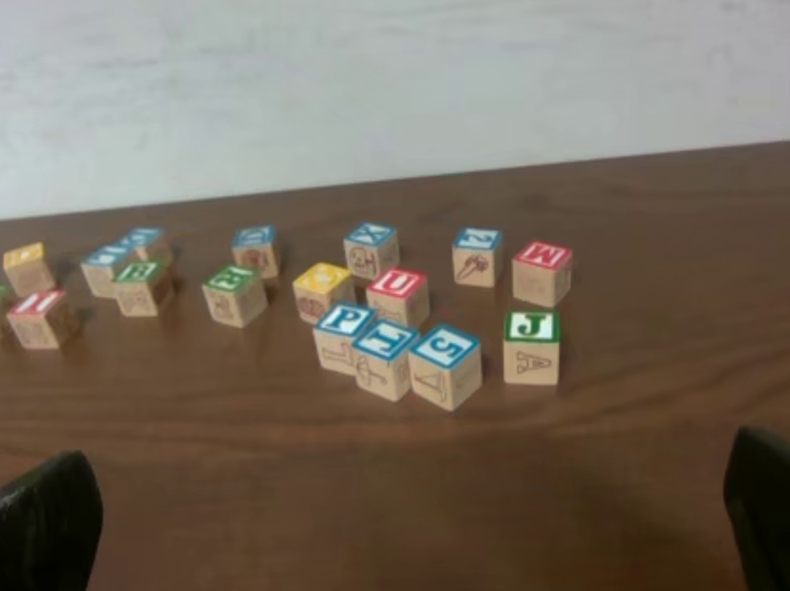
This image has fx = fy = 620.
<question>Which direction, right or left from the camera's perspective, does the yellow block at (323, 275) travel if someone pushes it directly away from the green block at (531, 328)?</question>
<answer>left</answer>
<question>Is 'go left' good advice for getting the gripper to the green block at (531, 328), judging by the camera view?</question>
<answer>no</answer>
